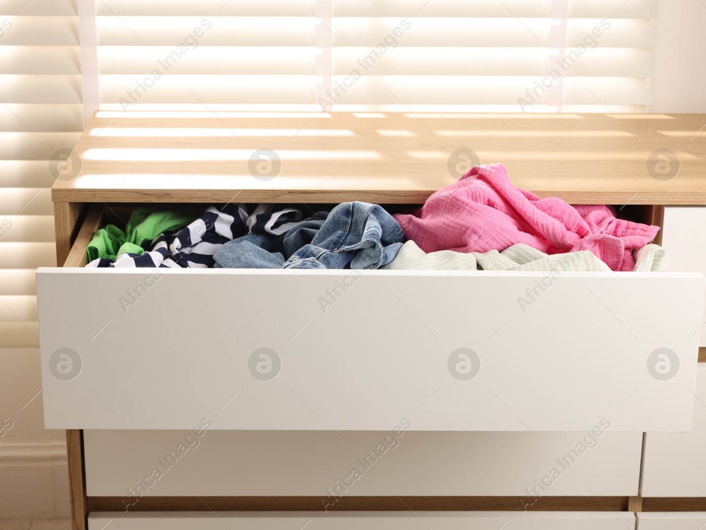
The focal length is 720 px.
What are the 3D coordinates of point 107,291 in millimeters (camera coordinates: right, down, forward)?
(-281, 30, 825)

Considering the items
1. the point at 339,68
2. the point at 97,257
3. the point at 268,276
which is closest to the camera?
the point at 268,276

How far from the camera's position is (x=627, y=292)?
816 millimetres

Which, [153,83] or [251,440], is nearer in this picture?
[251,440]

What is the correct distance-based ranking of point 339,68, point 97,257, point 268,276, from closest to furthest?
point 268,276, point 97,257, point 339,68

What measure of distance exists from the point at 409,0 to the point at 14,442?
1363 millimetres

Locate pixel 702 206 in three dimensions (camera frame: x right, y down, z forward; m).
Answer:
(0.51, -0.09, 1.05)

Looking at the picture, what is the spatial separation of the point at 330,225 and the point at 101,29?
78cm

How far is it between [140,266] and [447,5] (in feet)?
2.83

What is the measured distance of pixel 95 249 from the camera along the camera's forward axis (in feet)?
3.38

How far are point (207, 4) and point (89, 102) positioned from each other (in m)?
0.32

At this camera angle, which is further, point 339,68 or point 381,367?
point 339,68

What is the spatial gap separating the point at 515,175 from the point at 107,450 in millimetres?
748

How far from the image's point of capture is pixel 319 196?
1054 millimetres

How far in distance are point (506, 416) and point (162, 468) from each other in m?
0.53

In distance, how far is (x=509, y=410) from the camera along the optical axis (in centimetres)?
86

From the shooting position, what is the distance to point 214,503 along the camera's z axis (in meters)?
1.11

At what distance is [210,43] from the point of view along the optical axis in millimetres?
1469

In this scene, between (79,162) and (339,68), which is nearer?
(79,162)

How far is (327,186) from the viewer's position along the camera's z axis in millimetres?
1059

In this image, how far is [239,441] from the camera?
3.52 ft

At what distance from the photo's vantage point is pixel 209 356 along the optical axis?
85cm

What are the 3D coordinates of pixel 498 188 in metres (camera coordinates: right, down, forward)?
(0.21, -0.11, 1.02)
